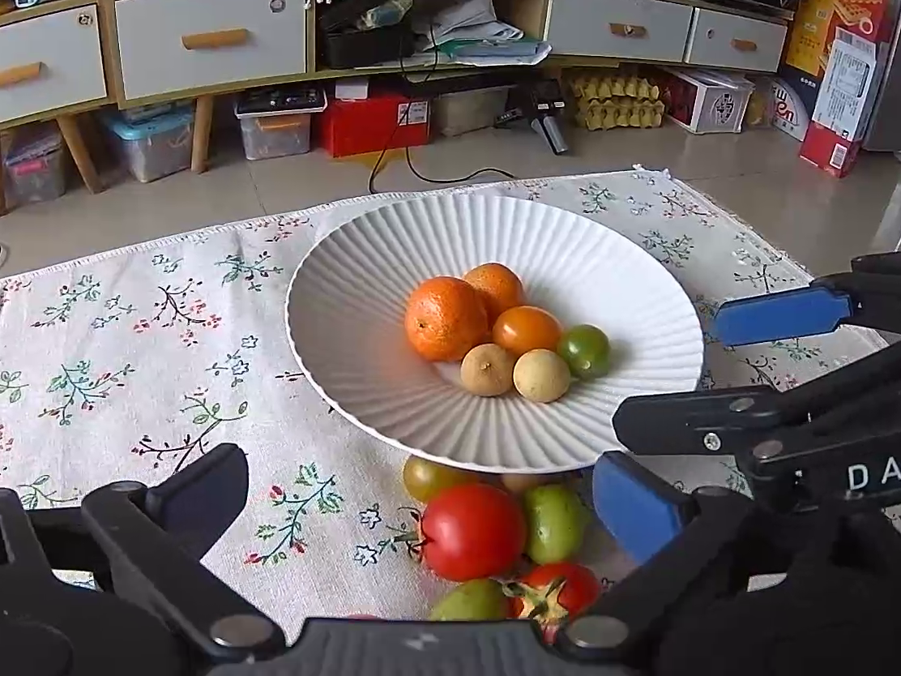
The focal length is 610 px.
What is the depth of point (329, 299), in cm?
30.9
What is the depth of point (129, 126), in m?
1.072
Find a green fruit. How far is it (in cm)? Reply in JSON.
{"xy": [558, 520], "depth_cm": 22.1}
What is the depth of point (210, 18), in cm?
96.0
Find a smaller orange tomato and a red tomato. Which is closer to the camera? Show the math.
Smaller orange tomato: at (522, 330), depth ≈ 29.4 cm
Red tomato: at (472, 528), depth ≈ 21.2 cm
Depths: 21.2 < 29.4
Answer: red tomato
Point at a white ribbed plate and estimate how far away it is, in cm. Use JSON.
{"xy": [585, 271], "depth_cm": 34.9}
